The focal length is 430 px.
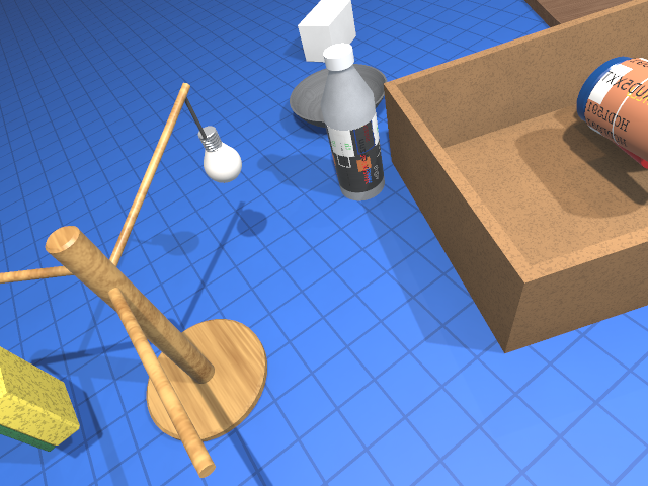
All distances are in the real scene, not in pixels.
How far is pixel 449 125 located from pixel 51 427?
1.751 ft

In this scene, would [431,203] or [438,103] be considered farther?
[438,103]

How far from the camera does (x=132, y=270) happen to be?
56.4 cm

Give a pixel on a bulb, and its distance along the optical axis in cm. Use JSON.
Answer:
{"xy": [220, 158], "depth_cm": 39.2}

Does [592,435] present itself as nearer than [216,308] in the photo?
Yes

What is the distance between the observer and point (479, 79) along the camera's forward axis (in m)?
0.52

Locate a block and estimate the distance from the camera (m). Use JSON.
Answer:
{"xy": [326, 27], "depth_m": 0.742}

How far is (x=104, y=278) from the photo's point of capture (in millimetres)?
291

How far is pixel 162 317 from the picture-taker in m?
0.35

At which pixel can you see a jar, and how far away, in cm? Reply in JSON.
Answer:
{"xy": [618, 103], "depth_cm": 41.1}

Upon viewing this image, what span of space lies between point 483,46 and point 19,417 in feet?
2.60

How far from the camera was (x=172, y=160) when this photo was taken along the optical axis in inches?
27.64

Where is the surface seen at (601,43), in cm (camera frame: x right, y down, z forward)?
(34.0, -24.4, 52.5)

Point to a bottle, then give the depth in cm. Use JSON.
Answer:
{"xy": [351, 126], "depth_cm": 46.9}

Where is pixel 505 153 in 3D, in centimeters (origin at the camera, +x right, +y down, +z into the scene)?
(23.5, -11.6, 55.5)

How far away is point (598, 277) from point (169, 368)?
403 millimetres

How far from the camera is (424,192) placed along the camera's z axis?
1.586 feet

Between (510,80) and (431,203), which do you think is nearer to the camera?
(431,203)

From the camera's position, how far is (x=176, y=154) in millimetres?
711

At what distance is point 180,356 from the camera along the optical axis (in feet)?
1.25

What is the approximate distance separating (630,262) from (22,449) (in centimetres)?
58.4
